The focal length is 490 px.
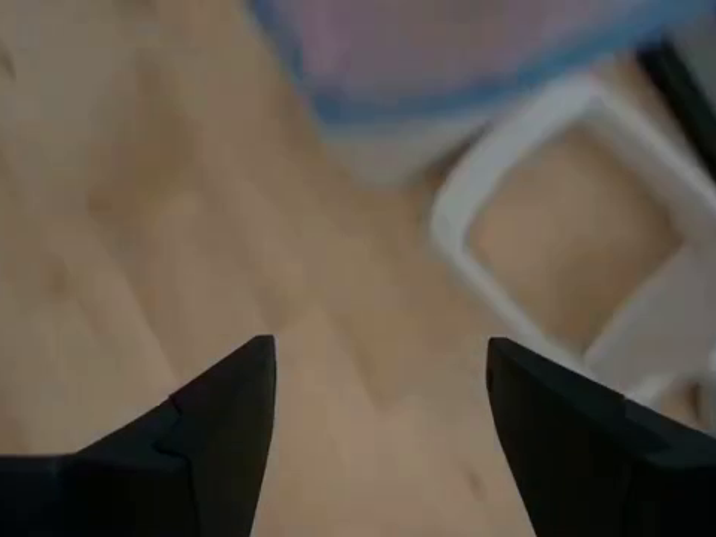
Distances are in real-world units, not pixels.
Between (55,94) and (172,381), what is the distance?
0.874 feet

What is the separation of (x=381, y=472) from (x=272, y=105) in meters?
0.319

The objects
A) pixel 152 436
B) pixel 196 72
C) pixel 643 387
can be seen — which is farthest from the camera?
pixel 196 72

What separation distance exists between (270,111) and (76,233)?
0.193m

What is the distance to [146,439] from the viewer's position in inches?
2.38

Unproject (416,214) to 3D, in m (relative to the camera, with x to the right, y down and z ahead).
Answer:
(0.049, -0.046, 0.413)

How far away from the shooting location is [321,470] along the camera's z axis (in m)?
0.388

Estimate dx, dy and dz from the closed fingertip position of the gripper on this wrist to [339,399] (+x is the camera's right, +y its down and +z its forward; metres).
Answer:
(-0.020, 0.087, 0.285)

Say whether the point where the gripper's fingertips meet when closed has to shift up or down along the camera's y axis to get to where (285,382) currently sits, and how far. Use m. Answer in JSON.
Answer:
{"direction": "down", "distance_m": 0.074}

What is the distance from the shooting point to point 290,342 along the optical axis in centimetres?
39.6

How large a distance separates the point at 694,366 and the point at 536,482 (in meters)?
0.234

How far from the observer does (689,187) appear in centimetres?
41.2

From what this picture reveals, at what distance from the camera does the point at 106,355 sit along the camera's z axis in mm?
385

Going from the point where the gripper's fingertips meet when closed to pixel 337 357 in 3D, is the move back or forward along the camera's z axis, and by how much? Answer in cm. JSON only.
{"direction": "forward", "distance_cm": 28.8}

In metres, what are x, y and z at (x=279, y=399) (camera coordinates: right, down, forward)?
(-0.064, 0.106, 0.391)

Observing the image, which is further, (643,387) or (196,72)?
(196,72)

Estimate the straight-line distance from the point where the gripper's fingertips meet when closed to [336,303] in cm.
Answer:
29.3

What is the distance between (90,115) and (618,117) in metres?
0.444

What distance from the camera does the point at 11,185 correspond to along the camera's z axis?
0.393 m

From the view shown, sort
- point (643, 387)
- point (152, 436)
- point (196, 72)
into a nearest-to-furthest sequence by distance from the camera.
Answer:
point (152, 436), point (643, 387), point (196, 72)

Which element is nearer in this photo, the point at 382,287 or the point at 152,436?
the point at 152,436

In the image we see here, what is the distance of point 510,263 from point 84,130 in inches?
14.95

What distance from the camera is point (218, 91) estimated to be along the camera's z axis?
1.351 feet

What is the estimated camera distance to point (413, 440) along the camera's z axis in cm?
39.5

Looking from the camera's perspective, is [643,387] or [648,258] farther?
[648,258]

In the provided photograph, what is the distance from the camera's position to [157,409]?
0.068m

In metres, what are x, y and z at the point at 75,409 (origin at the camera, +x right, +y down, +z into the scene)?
(-0.230, 0.115, 0.379)
